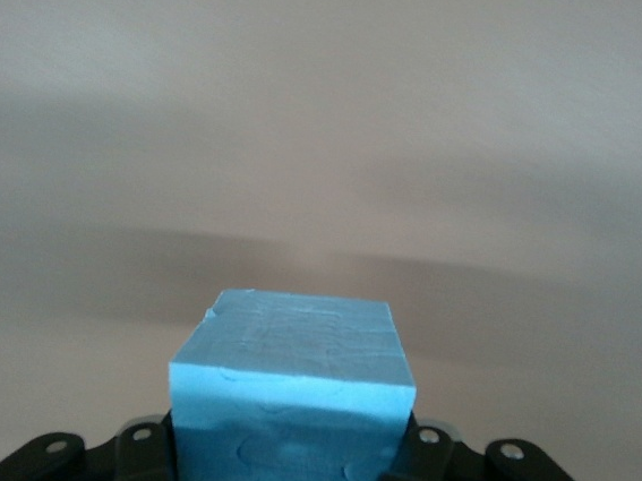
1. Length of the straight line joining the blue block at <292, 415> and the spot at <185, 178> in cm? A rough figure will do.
About 17 cm, straight-line.
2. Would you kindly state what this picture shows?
The picture shows a blue block between the black fingers of a gripper, set against a plain greyish-beige surface.
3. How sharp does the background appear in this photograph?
Blurred and lacking detail.
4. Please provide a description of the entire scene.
A light blue block with a slightly creased surface is positioned between two black gripper fingers fitted with silver-coloured fasteners. Behind it lies a plain, greyish-beige surface marked by soft shadows and faint patches of light. No other distinct objects are visible.
